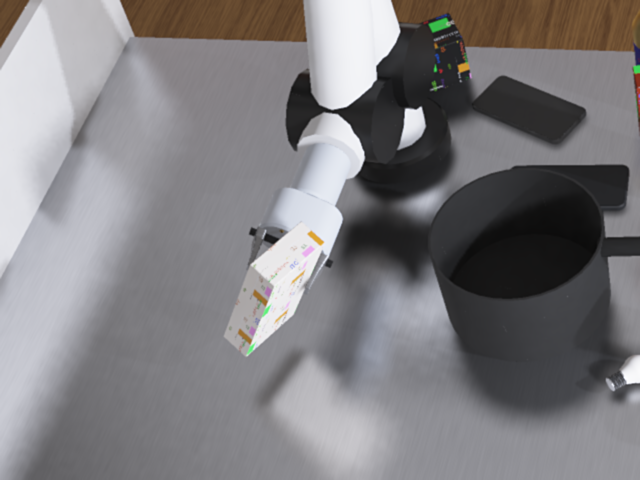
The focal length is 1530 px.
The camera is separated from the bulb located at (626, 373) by 167 cm.
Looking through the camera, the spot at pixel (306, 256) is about 167 cm away.
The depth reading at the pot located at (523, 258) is 184 cm.
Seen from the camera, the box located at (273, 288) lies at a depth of 164 cm.
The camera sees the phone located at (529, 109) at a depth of 200 cm.
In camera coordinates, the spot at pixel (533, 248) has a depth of 185 cm.
